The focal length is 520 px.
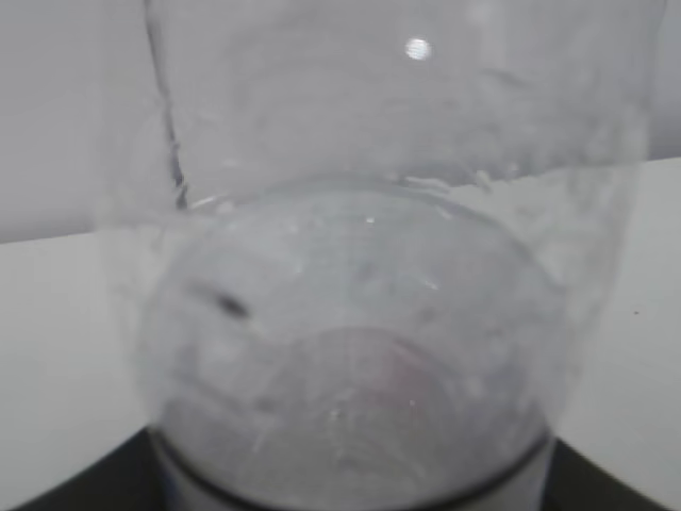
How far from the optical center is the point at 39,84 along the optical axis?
31.5cm

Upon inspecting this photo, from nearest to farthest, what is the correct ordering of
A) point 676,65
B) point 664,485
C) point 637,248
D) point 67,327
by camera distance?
point 664,485
point 67,327
point 637,248
point 676,65

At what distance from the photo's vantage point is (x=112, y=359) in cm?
23.7

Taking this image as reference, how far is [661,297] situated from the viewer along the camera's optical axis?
0.922 ft

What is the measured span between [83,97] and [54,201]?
7.5cm

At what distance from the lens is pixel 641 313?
0.27 metres

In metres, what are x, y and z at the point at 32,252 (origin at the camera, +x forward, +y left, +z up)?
(0.318, 0.186, -0.009)

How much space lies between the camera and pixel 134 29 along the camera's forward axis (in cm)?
30.3

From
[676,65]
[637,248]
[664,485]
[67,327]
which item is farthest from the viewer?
[676,65]

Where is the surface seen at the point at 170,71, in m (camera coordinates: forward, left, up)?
(0.310, 0.100, 0.098)

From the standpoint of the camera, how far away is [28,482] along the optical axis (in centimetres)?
18.2

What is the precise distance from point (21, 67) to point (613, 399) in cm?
35.3

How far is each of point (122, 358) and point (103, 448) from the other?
0.05 m

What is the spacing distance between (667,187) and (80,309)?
41.4 cm

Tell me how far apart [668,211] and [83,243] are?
0.39 meters

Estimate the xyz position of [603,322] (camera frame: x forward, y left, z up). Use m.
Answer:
(0.262, -0.131, -0.042)

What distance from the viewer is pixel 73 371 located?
0.23 m

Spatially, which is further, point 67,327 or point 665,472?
point 67,327

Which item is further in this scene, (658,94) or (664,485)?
(658,94)

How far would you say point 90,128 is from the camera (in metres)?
0.33

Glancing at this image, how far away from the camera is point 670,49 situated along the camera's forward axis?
43.2 centimetres

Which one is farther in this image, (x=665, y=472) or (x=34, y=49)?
(x=34, y=49)

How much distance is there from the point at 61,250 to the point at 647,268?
13.67 inches
